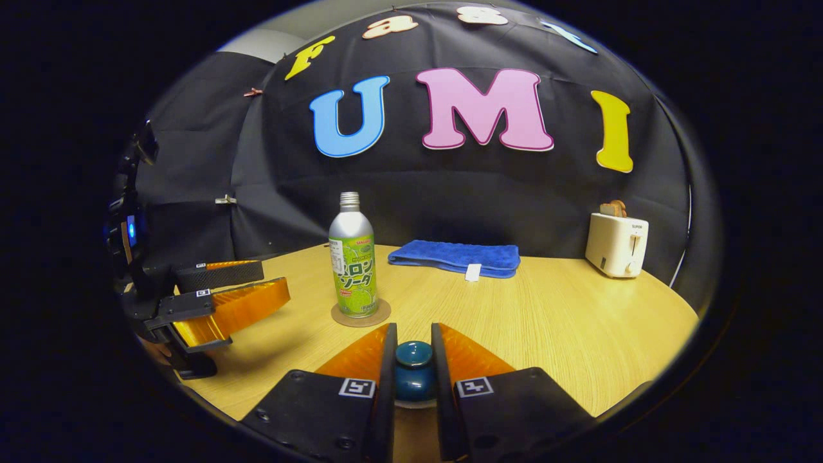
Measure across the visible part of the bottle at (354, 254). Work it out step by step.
Physical size ~ 6.5 cm
Opposite edges: (330, 257), (374, 253)
Apparent size = sqrt((374 - 330)**2 + (257 - 253)**2) = 44 px
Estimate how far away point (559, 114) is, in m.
0.375
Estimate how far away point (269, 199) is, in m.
0.694
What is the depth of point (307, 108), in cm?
60.8
